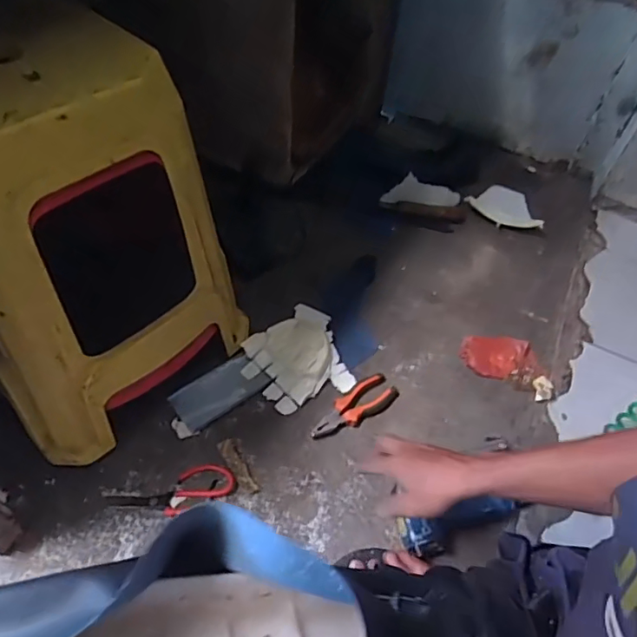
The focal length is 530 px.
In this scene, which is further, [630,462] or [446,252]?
[446,252]

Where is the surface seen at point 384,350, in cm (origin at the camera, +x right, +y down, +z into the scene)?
(11.6, 5.6, 93.5)

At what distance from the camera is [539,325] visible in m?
1.04

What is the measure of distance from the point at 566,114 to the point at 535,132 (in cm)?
7.7

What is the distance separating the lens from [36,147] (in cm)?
47.9

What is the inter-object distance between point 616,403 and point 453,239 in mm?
468

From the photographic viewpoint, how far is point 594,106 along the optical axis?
128.6 centimetres

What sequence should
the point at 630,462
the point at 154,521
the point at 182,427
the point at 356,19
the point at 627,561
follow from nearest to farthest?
the point at 627,561
the point at 630,462
the point at 154,521
the point at 182,427
the point at 356,19

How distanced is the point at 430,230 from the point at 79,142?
824 mm

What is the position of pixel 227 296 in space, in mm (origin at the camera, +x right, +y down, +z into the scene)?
(-140, -34, 810)

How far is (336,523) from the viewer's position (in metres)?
0.75

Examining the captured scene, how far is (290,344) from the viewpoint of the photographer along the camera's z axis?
888 mm

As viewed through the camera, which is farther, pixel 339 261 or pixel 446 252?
pixel 446 252

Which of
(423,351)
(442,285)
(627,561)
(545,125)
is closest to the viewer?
(627,561)

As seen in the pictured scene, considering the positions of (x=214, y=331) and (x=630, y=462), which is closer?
(x=630, y=462)

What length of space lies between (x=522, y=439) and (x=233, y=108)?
0.74 metres

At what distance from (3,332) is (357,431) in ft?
1.66

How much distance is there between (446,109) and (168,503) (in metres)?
1.26

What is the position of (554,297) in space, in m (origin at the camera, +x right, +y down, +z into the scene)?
(0.487, -0.044, 1.086)

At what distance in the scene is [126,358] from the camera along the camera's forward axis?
71.0cm

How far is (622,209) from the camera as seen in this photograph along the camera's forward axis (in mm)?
1289

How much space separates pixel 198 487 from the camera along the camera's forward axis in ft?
2.47

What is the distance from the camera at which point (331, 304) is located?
3.161 feet
